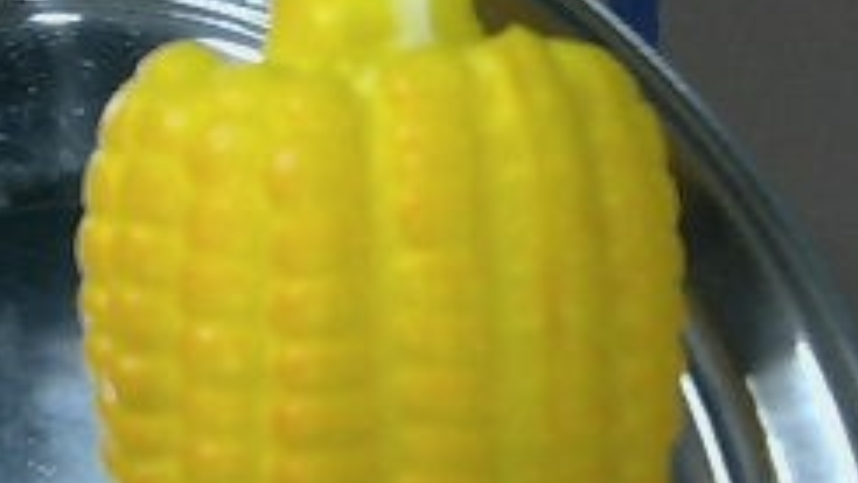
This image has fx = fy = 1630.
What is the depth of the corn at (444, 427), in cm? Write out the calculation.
True span: about 4.5 cm
Edges: (103, 427), (674, 427)
Span in pixels = 674 - 103 = 571 px
Distance from the camera = focal length * true span / span in pixels = 1630 * 4.5 / 571 = 12.8 cm
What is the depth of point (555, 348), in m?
0.121
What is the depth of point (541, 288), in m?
0.120
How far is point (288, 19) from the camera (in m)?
0.131
